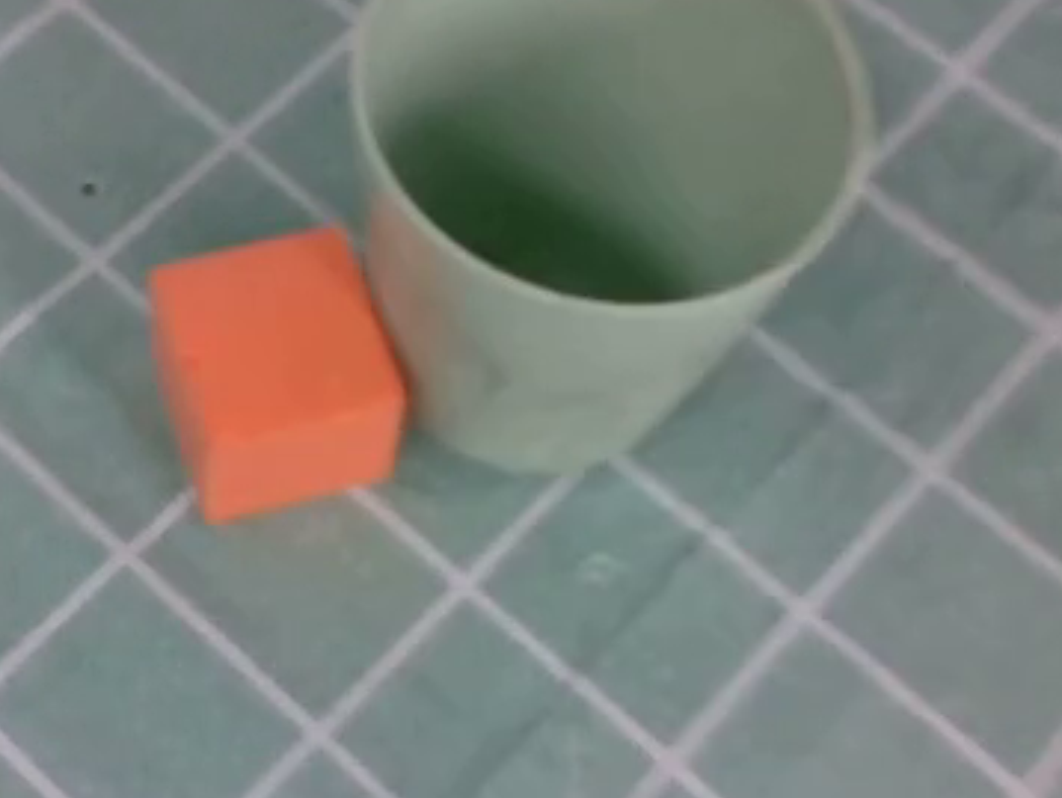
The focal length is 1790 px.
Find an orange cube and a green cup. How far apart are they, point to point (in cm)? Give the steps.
Orange cube: at (280, 375), depth ~ 31.0 cm
Green cup: at (609, 93), depth ~ 32.4 cm
Gap in the image plane ~ 7.9 cm
Depth gap = 32.4 - 31.0 = 1.4 cm
Total distance = sqrt(gap in the image plane**2 + depth gap**2) = sqrt(7.9**2 + 1.4**2) = 8.0 cm
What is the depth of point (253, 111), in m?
0.377
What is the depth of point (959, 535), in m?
0.350
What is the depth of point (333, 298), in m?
0.316
